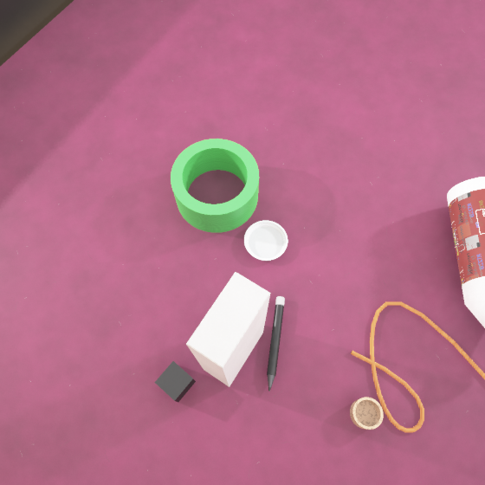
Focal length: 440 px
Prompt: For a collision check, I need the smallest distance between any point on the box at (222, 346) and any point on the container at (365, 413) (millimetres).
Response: 116

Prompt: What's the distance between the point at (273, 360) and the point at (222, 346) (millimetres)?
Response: 154

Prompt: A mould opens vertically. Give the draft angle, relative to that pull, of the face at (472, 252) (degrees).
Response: 30

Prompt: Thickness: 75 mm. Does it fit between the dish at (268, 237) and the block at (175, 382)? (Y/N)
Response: Y

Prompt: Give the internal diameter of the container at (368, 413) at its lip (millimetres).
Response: 25

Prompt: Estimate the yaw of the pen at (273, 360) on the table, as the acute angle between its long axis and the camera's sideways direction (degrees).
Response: 81

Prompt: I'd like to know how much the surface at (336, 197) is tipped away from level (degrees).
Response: 0

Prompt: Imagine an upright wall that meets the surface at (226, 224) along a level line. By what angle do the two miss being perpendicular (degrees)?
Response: 90

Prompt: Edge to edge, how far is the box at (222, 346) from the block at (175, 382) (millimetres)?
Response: 14

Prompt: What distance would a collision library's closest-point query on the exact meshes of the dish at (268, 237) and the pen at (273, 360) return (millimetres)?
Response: 44

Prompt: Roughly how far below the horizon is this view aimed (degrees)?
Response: 67

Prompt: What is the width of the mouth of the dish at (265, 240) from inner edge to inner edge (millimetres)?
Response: 48

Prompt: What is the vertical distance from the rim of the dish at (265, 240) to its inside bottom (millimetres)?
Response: 6

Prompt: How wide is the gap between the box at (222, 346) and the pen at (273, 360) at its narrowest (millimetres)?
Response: 9

